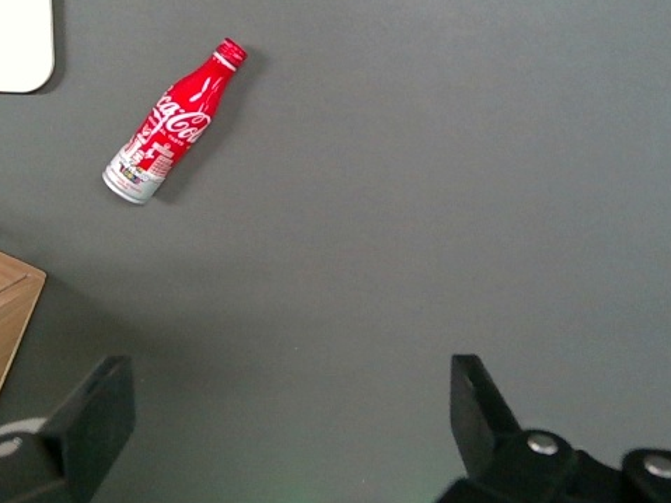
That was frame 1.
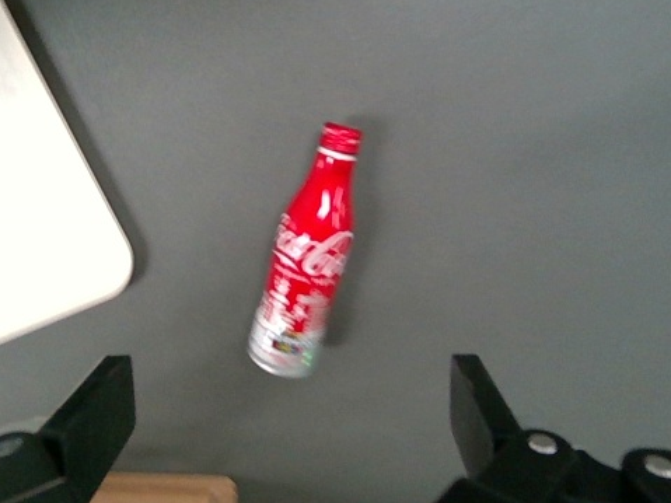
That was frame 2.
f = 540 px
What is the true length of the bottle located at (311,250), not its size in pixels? About 18.5 cm.
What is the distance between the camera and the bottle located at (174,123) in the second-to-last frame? About 51.7 cm.
